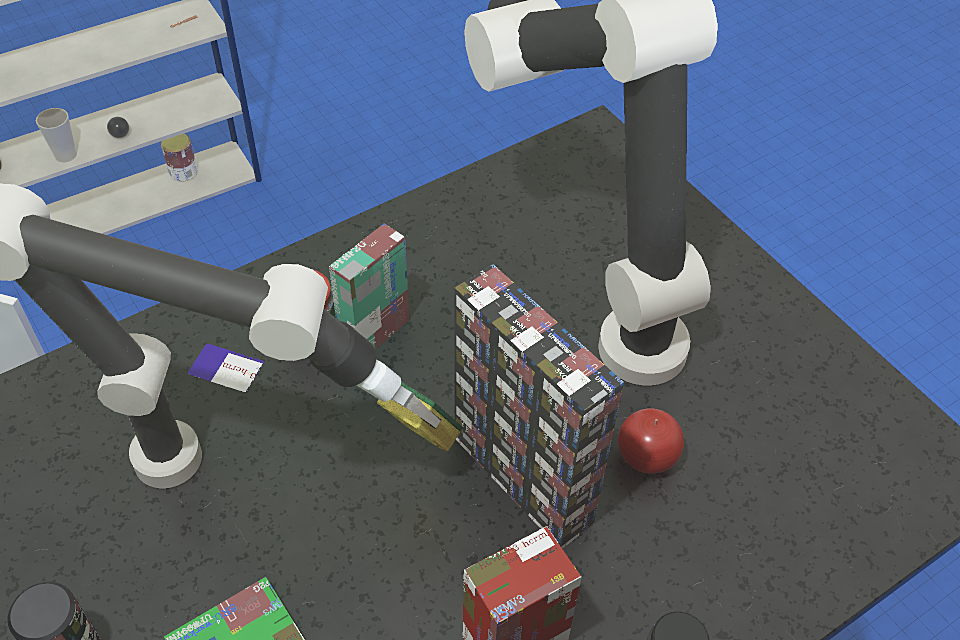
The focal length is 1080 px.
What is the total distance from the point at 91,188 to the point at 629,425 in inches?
77.43

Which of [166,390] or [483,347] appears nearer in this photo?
[483,347]

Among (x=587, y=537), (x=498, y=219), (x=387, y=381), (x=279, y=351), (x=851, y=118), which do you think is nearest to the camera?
(x=279, y=351)

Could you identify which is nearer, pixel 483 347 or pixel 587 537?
pixel 483 347

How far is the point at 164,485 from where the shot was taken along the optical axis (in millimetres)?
1306

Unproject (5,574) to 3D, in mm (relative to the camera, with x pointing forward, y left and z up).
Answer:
(1242, 546, -293)

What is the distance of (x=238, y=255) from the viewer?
266.9cm

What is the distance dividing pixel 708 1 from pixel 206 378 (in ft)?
2.56

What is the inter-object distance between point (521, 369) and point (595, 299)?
0.43 m

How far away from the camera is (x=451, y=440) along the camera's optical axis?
124.2 centimetres

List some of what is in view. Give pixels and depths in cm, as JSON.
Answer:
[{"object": "box", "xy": [372, 285], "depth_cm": 135.7}, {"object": "card", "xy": [226, 367], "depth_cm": 143.0}]

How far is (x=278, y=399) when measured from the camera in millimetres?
1401

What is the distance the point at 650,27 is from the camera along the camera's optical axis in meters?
1.11

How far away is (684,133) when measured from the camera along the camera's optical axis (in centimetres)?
121.3

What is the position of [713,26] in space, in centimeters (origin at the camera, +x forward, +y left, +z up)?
(113.5, -24.6, 30.9)

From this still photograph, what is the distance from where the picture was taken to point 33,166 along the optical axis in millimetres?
2508

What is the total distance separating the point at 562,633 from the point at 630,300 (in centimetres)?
40.6

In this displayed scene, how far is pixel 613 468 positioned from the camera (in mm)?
1346
